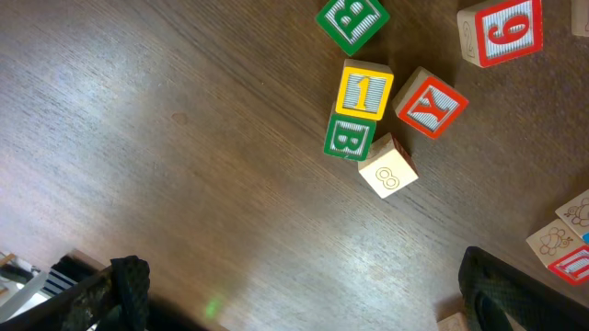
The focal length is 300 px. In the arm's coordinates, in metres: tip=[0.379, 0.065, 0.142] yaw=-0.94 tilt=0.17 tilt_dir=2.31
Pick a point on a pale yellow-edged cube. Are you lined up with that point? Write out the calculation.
Pale yellow-edged cube: at (387, 170)
Going straight down, the gripper lands at: (324, 134)
Error right in the image ≈ 0.046 m
Error up in the image ≈ -0.022 m
Image right, in the arm's axes = (cos(yaw), sin(yaw)) = (cos(-0.94), sin(-0.94)) = (0.590, -0.808)
Image up, in the arm's axes = (-sin(yaw), cos(yaw)) = (0.808, 0.590)
Move = error right · image right + error up · image up = 0.046 · (0.590, -0.808) + (-0.022) · (0.808, 0.590) = (0.009, -0.050) m
Target = tip + move = (0.379, 0.065) + (0.009, -0.050) = (0.388, 0.015) m
Distance to move = √(0.009² + (-0.050)²) = 0.051 m
Lined up (within 0.02 m)? 0.051 ≥ 0.02, so no
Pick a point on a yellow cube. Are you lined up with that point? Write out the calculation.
Yellow cube: at (366, 77)
Going straight down, the gripper lands at: (324, 134)
Error right in the image ≈ 0.024 m
Error up in the image ≈ 0.040 m
Image right, in the arm's axes = (cos(yaw), sin(yaw)) = (cos(-0.94), sin(-0.94)) = (0.590, -0.808)
Image up, in the arm's axes = (-sin(yaw), cos(yaw)) = (0.808, 0.590)
Move = error right · image right + error up · image up = 0.024 · (0.590, -0.808) + 0.040 · (0.808, 0.590) = (0.046, 0.004) m
Target = tip + move = (0.379, 0.065) + (0.046, 0.004) = (0.425, 0.069) m
Distance to move = √(0.046² + 0.004²) = 0.046 m
Lined up (within 0.02 m)? 0.046 ≥ 0.02, so no
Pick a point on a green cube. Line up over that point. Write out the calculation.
Green cube: at (351, 130)
Going straight down, the gripper lands at: (324, 134)
Error right in the image ≈ 0.018 m
Error up in the image ≈ 0.006 m
Image right, in the arm's axes = (cos(yaw), sin(yaw)) = (cos(-0.94), sin(-0.94)) = (0.590, -0.808)
Image up, in the arm's axes = (-sin(yaw), cos(yaw)) = (0.808, 0.590)
Move = error right · image right + error up · image up = 0.018 · (0.590, -0.808) + 0.006 · (0.808, 0.590) = (0.015, -0.011) m
Target = tip + move = (0.379, 0.065) + (0.015, -0.011) = (0.394, 0.054) m
Distance to move = √(0.015² + (-0.011)²) = 0.019 m
Already lined up (within 0.02 m)? 0.019 < 0.02, so yes
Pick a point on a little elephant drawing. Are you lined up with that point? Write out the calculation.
Little elephant drawing: at (575, 211)
Going straight down, the gripper lands at: (324, 134)
Error right in the image ≈ 0.190 m
Error up in the image ≈ -0.054 m
Image right, in the arm's axes = (cos(yaw), sin(yaw)) = (cos(-0.94), sin(-0.94)) = (0.590, -0.808)
Image up, in the arm's axes = (-sin(yaw), cos(yaw)) = (0.808, 0.590)
Move = error right · image right + error up · image up = 0.190 · (0.590, -0.808) + (-0.054) · (0.808, 0.590) = (0.068, -0.185) m
Target = tip + move = (0.379, 0.065) + (0.068, -0.185) = (0.447, -0.120) m
Distance to move = √(0.068² + (-0.185)²) = 0.197 m
Lined up (within 0.02 m)? 0.197 ≥ 0.02, so no
